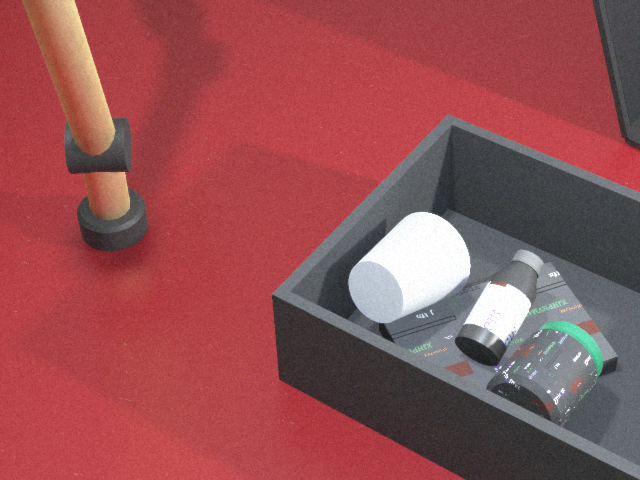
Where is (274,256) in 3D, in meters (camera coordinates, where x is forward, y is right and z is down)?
(1.458, -0.047, 0.017)

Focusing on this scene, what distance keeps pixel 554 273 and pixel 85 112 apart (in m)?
0.484

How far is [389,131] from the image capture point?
5.230 ft

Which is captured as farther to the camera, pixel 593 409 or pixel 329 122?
pixel 329 122

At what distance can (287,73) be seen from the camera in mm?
1676

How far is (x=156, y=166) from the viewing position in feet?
5.135

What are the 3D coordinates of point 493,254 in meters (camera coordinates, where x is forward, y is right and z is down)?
(1.445, 0.179, 0.015)

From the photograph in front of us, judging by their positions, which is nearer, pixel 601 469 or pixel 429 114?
pixel 601 469

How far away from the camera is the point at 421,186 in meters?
1.411

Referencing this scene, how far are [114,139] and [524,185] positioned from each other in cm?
41.1

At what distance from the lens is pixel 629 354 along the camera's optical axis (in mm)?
1344

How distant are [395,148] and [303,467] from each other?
0.446 metres

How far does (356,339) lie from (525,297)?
0.181 m

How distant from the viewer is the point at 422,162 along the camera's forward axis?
1.390 metres

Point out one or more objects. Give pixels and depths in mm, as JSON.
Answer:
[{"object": "bottle", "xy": [500, 310], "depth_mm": 1286}]

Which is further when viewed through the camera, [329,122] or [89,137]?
[329,122]

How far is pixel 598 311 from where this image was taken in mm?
1384

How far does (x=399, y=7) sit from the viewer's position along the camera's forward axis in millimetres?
1764
